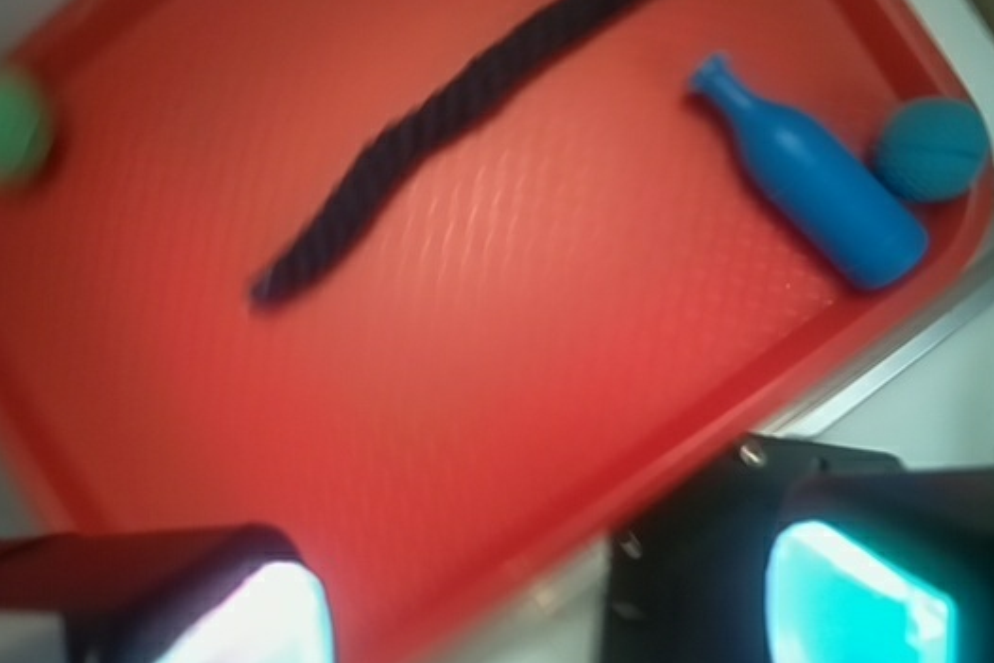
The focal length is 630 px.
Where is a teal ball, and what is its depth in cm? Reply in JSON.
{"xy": [932, 150], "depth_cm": 23.1}
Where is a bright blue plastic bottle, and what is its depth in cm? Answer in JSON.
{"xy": [815, 180], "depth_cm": 23.3}
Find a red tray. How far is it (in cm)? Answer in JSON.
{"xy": [575, 303], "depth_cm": 25.9}
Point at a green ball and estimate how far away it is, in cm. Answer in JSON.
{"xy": [12, 112], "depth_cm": 22.9}
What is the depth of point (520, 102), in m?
0.253
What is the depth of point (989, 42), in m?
0.270
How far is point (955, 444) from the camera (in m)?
0.278
